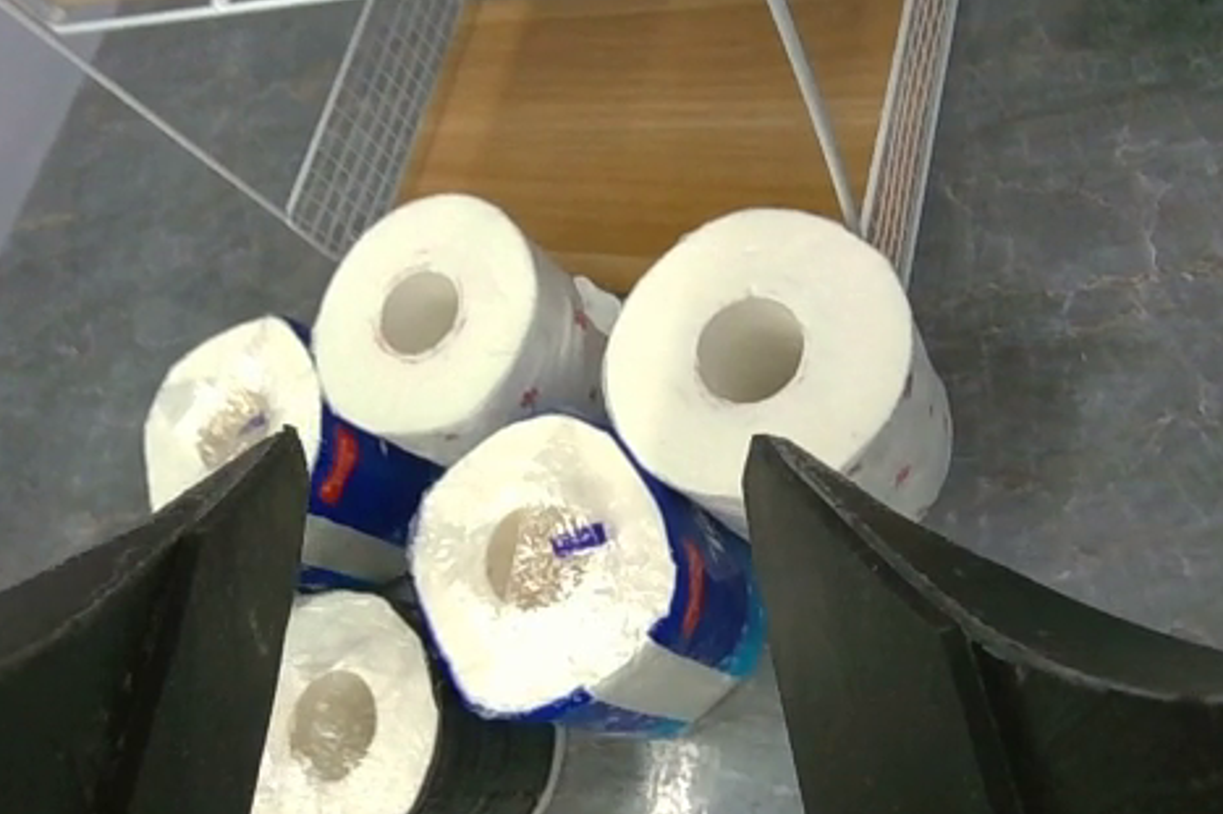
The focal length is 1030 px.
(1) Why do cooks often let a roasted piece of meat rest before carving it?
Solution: Resting helps the meat hold on to more of its juices when it is cut.
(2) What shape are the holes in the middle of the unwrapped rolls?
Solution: Round
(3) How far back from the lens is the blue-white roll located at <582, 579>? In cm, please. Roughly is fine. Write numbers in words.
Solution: Thirty-five centimetres
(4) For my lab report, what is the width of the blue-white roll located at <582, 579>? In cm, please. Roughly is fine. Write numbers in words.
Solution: Ten centimetres
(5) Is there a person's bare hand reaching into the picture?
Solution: No, there isn't.
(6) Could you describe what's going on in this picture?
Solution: Several white paper rolls, some in plastic packaging, stand clustered together on a grey marbled surface. Two dark gripper fingers reach in from the lower left and right. Behind the rolls are white wire mesh pieces and a wood-grain panel.
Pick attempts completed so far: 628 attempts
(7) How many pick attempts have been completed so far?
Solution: So far, 628 pick attempts have been completed.
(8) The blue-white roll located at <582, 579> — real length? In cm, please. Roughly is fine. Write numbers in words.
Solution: Fourteen centimetres
